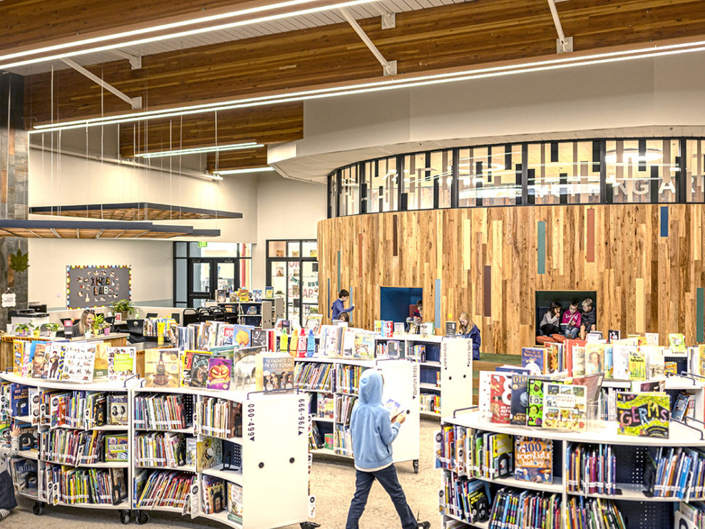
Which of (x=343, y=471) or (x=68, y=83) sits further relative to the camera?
(x=68, y=83)

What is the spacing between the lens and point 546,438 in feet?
15.9

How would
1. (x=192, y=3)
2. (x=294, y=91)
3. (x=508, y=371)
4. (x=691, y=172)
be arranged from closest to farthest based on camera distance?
(x=508, y=371) → (x=192, y=3) → (x=294, y=91) → (x=691, y=172)

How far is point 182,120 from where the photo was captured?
1772 cm

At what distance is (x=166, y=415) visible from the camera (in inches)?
264

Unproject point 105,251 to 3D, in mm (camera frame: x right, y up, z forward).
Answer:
(-7040, 374, 20757)

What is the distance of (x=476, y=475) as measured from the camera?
506cm

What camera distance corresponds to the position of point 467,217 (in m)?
13.8

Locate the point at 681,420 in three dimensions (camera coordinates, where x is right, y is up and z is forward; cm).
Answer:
(241, -115, 525)

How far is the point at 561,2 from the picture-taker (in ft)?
30.4

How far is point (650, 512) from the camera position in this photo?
4.91 meters

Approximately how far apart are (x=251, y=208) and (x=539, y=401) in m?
21.6

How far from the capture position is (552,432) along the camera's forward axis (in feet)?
16.0

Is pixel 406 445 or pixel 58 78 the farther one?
pixel 58 78

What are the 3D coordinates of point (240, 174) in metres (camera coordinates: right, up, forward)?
(-3.88, 3.13, 25.17)

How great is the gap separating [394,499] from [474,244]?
325 inches

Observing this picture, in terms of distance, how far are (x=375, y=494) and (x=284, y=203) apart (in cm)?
1859

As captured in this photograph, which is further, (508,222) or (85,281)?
(85,281)

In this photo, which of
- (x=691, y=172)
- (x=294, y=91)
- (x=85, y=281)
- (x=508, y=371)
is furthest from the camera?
(x=85, y=281)

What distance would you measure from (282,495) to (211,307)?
14654 millimetres

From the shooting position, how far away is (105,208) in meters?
14.4

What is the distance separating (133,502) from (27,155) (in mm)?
11697

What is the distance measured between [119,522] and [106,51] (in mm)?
8283
